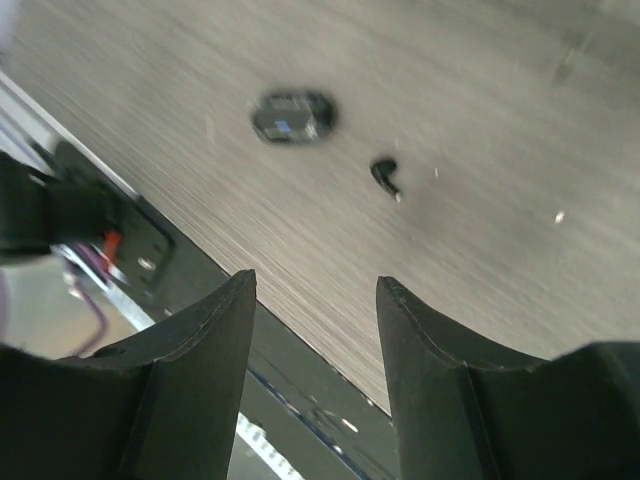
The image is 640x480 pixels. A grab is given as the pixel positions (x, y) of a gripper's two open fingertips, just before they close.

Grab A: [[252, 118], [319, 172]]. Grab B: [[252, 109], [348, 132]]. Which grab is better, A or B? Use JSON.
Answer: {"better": "B", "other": "slips"}

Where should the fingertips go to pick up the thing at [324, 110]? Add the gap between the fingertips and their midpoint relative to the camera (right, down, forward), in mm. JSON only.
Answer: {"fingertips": [[296, 158], [298, 81]], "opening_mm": 57, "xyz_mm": [-18, -91, 298]}

